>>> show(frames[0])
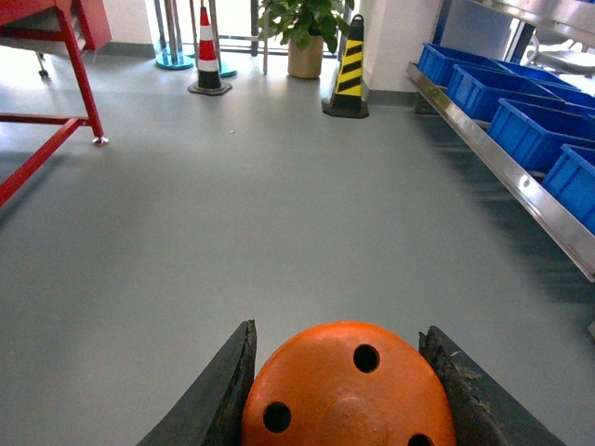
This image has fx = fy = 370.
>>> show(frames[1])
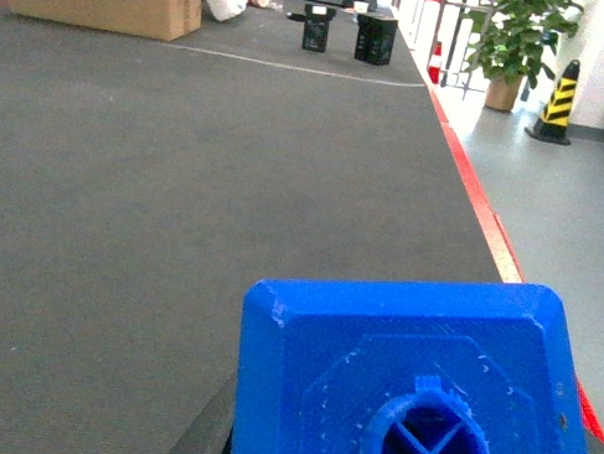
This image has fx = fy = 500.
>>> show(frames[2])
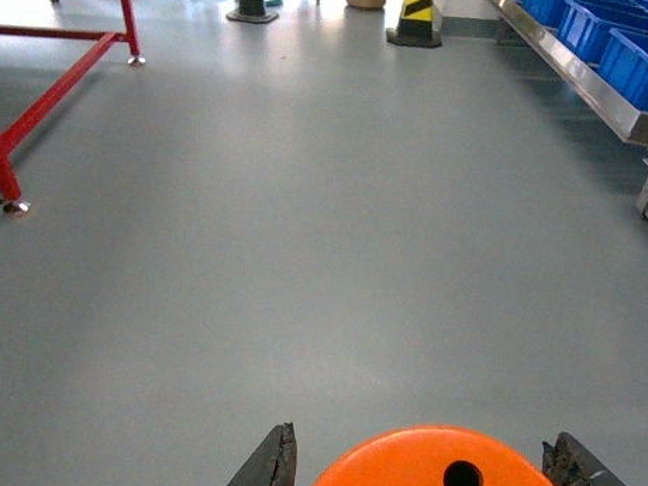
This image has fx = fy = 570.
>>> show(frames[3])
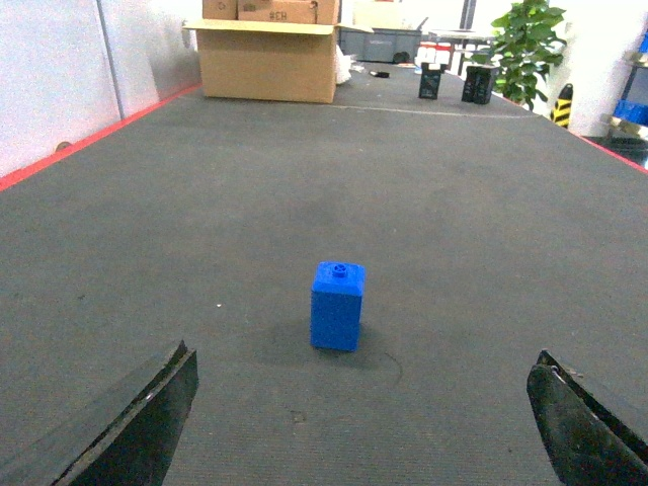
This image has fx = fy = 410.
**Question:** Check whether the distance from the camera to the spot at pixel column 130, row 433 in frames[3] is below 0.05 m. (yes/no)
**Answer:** No.

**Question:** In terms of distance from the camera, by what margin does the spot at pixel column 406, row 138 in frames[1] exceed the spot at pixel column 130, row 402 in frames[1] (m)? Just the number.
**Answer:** 0.620

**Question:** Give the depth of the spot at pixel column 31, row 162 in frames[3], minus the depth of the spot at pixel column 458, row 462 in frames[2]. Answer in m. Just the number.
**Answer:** 0.723

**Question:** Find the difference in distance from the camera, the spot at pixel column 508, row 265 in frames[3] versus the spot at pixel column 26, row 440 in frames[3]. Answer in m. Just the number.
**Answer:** 0.242

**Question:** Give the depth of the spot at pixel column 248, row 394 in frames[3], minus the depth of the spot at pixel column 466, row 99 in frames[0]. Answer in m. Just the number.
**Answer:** -1.615

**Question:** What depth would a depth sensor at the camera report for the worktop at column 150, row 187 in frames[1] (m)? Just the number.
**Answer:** 0.676

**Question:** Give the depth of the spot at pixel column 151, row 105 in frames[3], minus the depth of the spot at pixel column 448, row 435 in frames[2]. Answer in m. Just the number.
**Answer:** 1.219

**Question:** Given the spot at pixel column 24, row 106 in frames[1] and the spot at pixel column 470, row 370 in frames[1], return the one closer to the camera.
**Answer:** spot at pixel column 470, row 370 in frames[1]

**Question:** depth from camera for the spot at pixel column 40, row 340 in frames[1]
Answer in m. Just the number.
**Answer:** 0.413

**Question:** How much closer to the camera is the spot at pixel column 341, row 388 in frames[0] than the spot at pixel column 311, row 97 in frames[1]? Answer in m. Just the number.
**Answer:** 1.066

